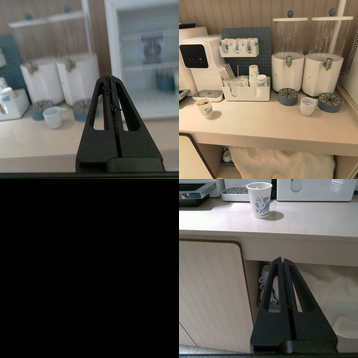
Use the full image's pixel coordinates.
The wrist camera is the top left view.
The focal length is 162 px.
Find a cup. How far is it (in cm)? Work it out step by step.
Position in the image: (52, 117)
Edges: (51, 107), (57, 128)
Apparent size = sqrt((57 - 51)**2 + (128 - 107)**2) = 22 px
Physical size ~ 9.8 cm
Depth = focal length * physical size / apparent size = 162 * 9.8 / 22 = 72.2 cm
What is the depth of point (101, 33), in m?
1.039
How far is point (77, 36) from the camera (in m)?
0.716
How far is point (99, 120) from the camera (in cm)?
67.5
